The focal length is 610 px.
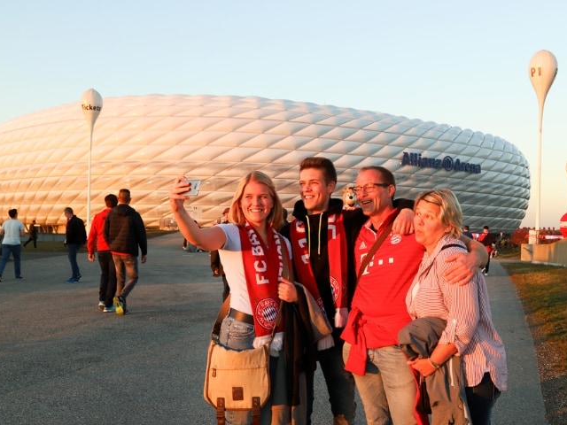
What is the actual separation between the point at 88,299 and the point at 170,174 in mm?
34403

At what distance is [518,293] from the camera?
11.9m

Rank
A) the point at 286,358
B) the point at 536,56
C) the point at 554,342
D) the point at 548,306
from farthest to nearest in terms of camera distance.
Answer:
the point at 536,56 > the point at 548,306 > the point at 554,342 > the point at 286,358

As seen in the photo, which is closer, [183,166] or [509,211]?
[183,166]

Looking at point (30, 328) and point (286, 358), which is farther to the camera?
point (30, 328)

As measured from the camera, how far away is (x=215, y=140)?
145 ft

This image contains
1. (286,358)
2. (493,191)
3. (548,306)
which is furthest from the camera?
(493,191)

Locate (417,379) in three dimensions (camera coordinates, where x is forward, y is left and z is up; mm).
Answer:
(2736, -601, -748)

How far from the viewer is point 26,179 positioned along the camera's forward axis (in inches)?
1907

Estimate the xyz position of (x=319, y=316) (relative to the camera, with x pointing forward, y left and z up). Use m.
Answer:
(2.90, -0.17, -0.49)

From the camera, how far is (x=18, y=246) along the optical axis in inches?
518

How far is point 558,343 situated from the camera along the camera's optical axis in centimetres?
664

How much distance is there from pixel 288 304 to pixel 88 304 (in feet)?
24.0

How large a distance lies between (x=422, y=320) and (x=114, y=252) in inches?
268

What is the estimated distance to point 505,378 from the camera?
258 centimetres

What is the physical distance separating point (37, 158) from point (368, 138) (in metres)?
25.8

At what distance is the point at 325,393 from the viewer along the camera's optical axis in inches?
190

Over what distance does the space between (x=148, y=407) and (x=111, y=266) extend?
5094 mm

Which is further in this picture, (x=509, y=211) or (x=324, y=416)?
(x=509, y=211)

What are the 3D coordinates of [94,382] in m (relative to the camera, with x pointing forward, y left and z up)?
(4.87, 1.50, -1.35)

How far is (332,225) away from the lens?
3.11 metres

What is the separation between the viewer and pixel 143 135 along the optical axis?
44326 mm

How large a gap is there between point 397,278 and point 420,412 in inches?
23.4
